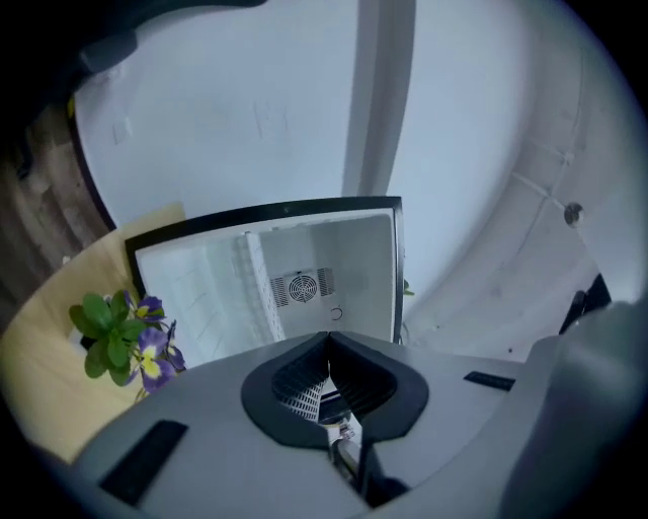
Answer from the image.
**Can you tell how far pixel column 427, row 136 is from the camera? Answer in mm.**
471

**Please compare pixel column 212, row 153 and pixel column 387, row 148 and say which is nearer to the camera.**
pixel column 212, row 153

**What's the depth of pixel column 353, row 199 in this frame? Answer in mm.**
221

